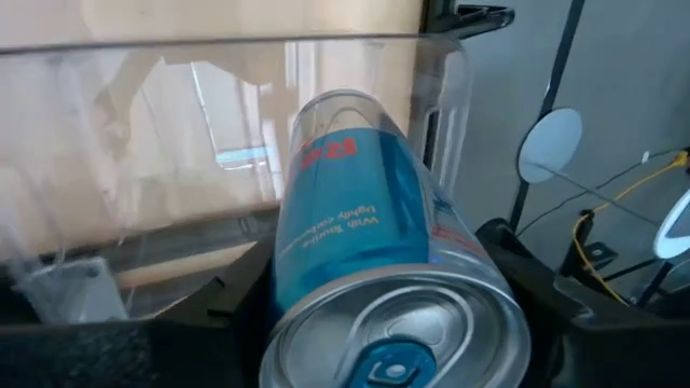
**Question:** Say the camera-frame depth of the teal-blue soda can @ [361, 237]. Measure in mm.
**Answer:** ~80 mm

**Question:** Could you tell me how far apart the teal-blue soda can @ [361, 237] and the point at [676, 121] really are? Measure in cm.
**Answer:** ~282.7 cm

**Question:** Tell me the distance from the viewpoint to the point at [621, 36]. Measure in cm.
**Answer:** ~154.7 cm

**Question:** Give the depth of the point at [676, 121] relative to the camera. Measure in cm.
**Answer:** ~205.3 cm

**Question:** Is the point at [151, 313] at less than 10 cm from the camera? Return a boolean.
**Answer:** False

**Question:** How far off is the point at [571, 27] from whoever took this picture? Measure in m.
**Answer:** ~1.425 m

